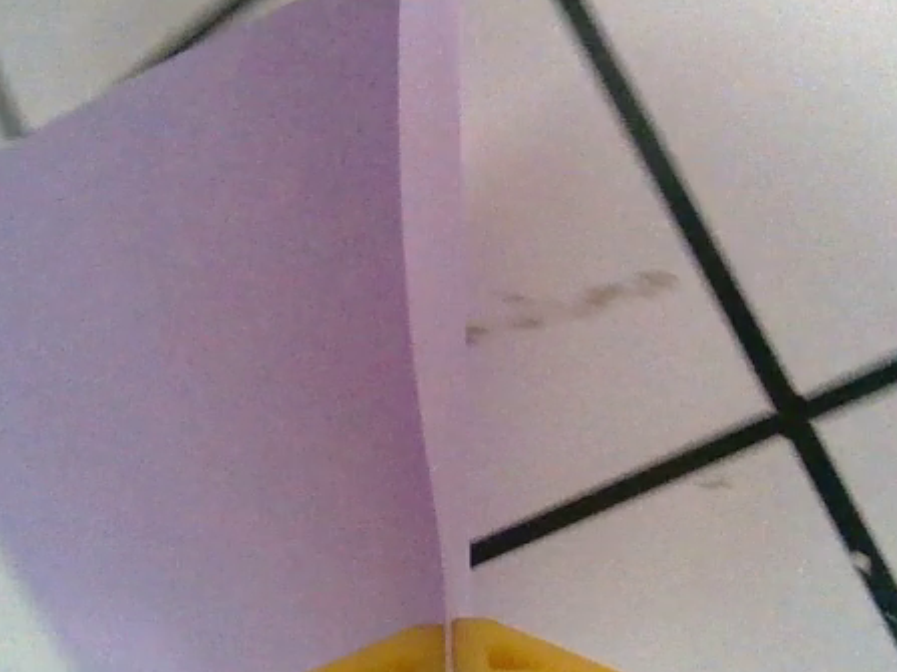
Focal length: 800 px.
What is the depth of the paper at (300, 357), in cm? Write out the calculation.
True size ≈ 10.6 cm
Endpoints: (132, 80), (450, 605)
Size in the image = √((450 − 132)² + (605 − 80)²) = 614 px
Distance = focal length × true size / size in the image = 800 × 10.6 / 614 = 13.8 cm
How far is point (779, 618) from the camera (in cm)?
11.3
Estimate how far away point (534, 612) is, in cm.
12.5
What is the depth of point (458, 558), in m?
0.127
